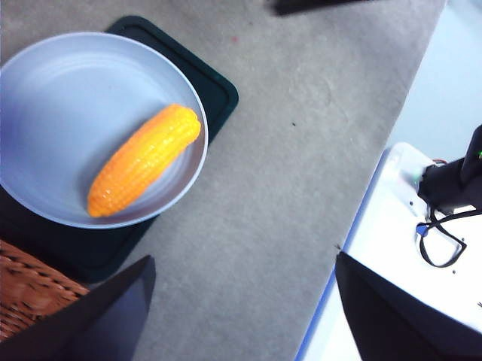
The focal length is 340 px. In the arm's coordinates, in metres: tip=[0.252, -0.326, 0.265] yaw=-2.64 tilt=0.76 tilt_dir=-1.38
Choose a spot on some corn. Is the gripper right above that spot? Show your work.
Corn: pixel (144, 158)
Spot straight below the gripper: (181, 292)
Error right in the image ≈ -0.047 m
Error up in the image ≈ 0.116 m
Image right, in the arm's axes = (cos(yaw), sin(yaw)) = (cos(-2.64), sin(-2.64)) = (-0.877, -0.481)
Image up, in the arm's axes = (-sin(yaw), cos(yaw)) = (0.481, -0.877)
Move = error right * image right + error up * image up = -0.047 * (-0.877, -0.481) + 0.116 * (0.481, -0.877) = (0.097, -0.079) m
Target = tip + move = (0.252, -0.326) + (0.097, -0.079) = (0.349, -0.405) m
Length of the move = sqrt(0.097^2 + (-0.079)^2) = 0.125 m
Lined up (within 0.02 m)? 0.125 >= 0.02, so no
